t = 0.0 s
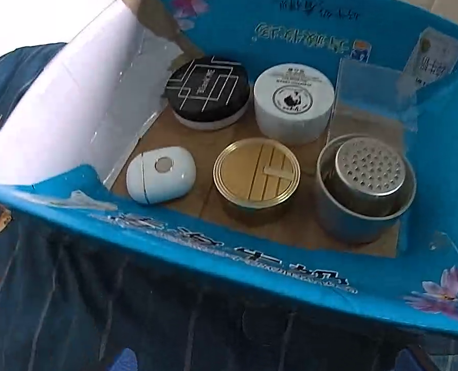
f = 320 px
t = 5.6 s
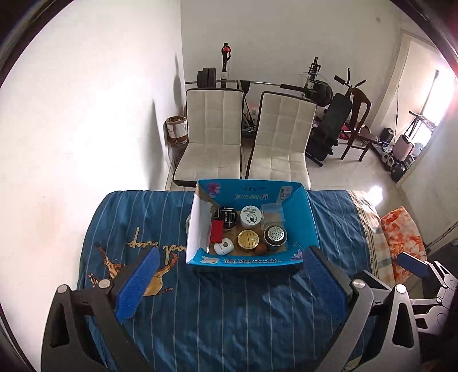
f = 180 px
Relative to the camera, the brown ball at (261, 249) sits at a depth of 0.460m.
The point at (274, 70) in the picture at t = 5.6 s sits 1.506m from the camera.
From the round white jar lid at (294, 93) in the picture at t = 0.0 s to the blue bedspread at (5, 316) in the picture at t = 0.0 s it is 0.299m.
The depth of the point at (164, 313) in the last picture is 0.359m.
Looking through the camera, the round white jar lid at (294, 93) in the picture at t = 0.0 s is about 0.233m away.
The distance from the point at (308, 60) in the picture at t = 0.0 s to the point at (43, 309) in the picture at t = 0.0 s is 0.305m.
